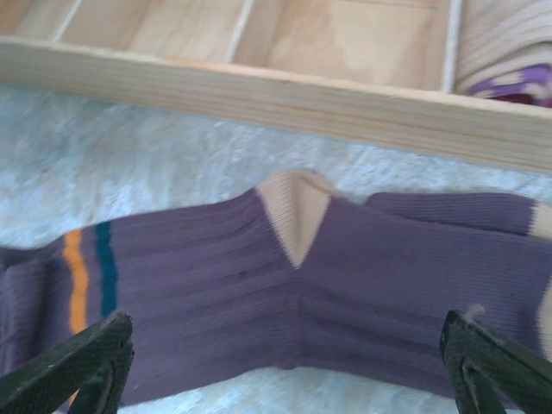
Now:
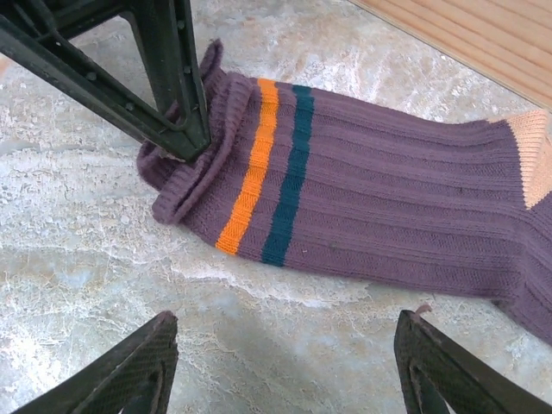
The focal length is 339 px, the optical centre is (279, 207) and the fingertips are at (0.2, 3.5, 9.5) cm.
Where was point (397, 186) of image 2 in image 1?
[191, 294]
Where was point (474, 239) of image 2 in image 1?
[258, 319]
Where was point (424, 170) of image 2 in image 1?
[210, 268]
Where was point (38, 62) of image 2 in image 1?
out of view
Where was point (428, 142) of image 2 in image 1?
[207, 239]
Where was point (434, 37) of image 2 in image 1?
[200, 112]
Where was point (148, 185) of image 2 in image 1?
out of view
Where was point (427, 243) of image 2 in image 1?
[225, 337]
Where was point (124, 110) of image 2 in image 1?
out of view
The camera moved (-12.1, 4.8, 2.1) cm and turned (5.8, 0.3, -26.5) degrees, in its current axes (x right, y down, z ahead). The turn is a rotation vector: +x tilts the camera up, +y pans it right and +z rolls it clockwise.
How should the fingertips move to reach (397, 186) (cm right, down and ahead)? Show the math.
Same point in image 1: (191, 294)
Lens distortion: small
Without the rotation = (191, 294) rotated by (-5.8, -0.3, 26.5) degrees = (149, 280)
Disparity in x = 149 - 397 = -248 px
Pixels from centre = 149 - 279 = -130 px
Depth = (focal length * move right - pixels from centre * move ahead) / disparity = (339 * (-12.1) - (-130) * 2.1) / (-248) = (-4101.9 - (-273)) / (-248) = -3828.9 / (-248) = 15.4 cm
Right of the camera = (x - centre x) * depth / focal length = (397 - 279) * 15.4 / 339 = 5.4 cm
Down from the camera = (y - centre y) * depth / focal length = (186 - 207) * 15.4 / 339 = -1.0 cm
From the fingertips = (right, down, depth) - fingertips = (5.4, -1.0, 15.4) - (0.2, 3.5, 9.5) = (5.2, -4.5, 5.9) cm
Between the fingers? no
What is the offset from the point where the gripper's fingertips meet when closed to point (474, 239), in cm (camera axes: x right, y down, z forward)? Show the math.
Same point in image 1: (258, 319)
Lens distortion: small
Without the rotation = (258, 319) rotated by (-5.8, -0.3, 26.5) degrees = (198, 335)
Disparity in x = 198 - 474 = -276 px
Pixels from centre = 198 - 279 = -81 px
Depth = (focal length * move right - pixels from centre * move ahead) / disparity = (339 * (-12.1) - (-81) * 2.1) / (-276) = (-4101.9 - (-170.1)) / (-276) = -3931.8 / (-276) = 14.2 cm
Right of the camera = (x - centre x) * depth / focal length = (474 - 279) * 14.2 / 339 = 8.2 cm
Down from the camera = (y - centre y) * depth / focal length = (239 - 207) * 14.2 / 339 = 1.3 cm
From the fingertips = (right, down, depth) - fingertips = (8.2, 1.3, 14.2) - (0.2, 3.5, 9.5) = (8.0, -2.2, 4.7) cm
Between the fingers? no
